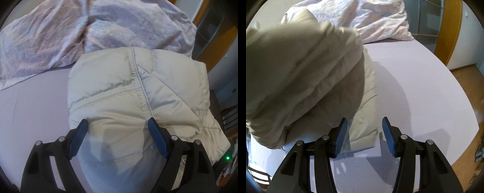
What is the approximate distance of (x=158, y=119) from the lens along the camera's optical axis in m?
0.12

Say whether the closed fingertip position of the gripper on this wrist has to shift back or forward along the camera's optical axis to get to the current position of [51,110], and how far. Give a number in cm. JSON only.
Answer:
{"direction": "forward", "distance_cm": 6.1}

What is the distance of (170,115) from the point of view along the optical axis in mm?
111

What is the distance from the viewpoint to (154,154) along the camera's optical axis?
9.5 centimetres

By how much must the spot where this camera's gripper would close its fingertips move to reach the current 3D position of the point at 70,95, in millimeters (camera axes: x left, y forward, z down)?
(77, 2, -38)

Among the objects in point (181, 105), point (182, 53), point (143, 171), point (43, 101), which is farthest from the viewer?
point (182, 53)

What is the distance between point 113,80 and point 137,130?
0.244 ft

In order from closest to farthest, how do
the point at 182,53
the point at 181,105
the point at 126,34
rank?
the point at 181,105, the point at 126,34, the point at 182,53

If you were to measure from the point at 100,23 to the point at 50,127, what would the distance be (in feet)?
1.14

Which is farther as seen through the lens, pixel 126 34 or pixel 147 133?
pixel 126 34

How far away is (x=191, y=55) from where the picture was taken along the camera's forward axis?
0.39 m

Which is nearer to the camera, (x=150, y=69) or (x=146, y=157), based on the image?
(x=146, y=157)

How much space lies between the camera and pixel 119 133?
0.356 feet

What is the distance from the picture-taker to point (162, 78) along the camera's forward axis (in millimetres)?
122

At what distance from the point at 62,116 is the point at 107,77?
16.1cm

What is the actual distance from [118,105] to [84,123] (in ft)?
0.16

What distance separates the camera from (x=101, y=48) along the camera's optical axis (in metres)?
0.27

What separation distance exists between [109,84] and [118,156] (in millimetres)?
96

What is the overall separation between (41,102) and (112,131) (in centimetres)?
23.2

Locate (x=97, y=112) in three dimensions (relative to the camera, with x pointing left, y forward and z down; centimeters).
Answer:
(2.7, 11.6, 2.0)

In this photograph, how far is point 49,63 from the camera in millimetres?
246

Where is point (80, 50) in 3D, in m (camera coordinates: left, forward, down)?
(0.138, 0.279, -0.166)

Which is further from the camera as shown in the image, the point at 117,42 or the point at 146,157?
the point at 117,42

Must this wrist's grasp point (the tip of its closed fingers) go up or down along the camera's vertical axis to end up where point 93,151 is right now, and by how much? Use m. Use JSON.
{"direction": "down", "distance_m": 0.037}

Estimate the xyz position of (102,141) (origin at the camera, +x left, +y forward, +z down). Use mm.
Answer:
(20, 105, 56)

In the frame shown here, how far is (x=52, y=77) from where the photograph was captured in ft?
0.77

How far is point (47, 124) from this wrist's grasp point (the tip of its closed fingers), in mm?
183
